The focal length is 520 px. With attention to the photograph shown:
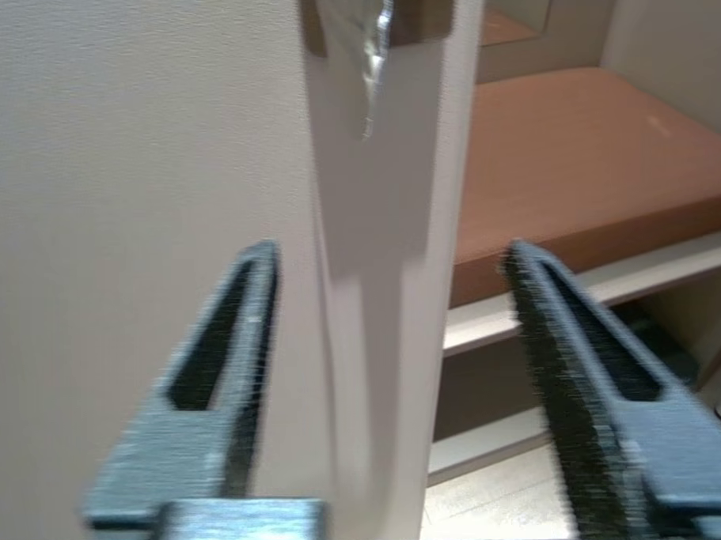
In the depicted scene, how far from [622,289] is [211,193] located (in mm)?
614

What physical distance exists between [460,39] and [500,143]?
0.55 metres

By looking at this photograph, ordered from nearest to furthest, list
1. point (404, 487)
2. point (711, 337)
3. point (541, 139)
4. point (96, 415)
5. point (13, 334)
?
point (13, 334) → point (96, 415) → point (404, 487) → point (541, 139) → point (711, 337)

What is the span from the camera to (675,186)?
0.73 meters

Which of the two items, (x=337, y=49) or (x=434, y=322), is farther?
(x=434, y=322)

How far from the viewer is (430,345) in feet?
1.54

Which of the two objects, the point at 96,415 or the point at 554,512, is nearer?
the point at 96,415

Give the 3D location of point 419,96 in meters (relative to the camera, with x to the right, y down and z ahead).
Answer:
(0.034, -0.103, 0.306)

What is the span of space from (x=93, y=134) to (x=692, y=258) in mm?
802

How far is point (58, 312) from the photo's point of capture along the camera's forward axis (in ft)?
1.01

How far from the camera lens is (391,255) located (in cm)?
38.1

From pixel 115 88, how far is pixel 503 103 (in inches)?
31.14

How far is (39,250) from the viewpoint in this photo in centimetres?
28.0

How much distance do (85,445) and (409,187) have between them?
0.31 meters

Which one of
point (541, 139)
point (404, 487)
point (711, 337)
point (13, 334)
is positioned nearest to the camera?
point (13, 334)

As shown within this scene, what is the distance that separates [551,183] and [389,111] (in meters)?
0.50

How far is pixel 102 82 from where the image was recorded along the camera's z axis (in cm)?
24.0

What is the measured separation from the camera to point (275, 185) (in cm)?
31.1

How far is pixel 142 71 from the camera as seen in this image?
0.800 feet

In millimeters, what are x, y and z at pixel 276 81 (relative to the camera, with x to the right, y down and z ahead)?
(-44, -99, 271)

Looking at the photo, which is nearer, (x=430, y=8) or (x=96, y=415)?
(x=430, y=8)

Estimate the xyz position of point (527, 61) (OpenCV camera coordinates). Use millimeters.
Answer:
(319, -400, 992)

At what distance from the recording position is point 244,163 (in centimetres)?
29.5
